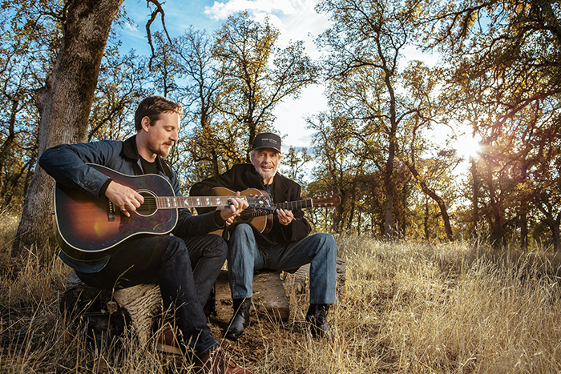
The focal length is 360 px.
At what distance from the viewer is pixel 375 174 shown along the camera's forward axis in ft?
65.7

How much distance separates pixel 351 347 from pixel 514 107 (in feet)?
25.0

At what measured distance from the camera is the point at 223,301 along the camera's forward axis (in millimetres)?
3240

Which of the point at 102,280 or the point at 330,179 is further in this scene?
the point at 330,179

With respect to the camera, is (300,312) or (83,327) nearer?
(83,327)

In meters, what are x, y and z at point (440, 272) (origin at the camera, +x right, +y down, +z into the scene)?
(2.58, 1.38, 5.78)

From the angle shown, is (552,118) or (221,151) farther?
(221,151)

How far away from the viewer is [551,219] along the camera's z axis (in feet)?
57.3

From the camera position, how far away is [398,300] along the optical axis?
3898 mm

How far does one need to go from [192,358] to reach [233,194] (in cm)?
176

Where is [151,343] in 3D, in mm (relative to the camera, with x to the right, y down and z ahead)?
(-889, 1085, 2479)

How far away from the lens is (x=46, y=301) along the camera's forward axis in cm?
342

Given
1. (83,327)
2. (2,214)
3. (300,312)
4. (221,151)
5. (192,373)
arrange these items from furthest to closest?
(221,151) → (2,214) → (300,312) → (83,327) → (192,373)

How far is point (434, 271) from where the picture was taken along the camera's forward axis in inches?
218

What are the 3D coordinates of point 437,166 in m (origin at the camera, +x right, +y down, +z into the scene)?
(5.91, -0.79, 13.52)

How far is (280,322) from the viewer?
3367 millimetres

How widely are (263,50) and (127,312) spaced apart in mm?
16979

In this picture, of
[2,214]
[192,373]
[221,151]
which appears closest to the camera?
[192,373]

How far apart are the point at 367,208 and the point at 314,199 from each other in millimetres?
23042

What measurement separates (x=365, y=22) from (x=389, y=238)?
10942 mm

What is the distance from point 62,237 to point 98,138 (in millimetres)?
19164

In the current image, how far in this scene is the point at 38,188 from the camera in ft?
15.9

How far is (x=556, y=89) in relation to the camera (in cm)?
738
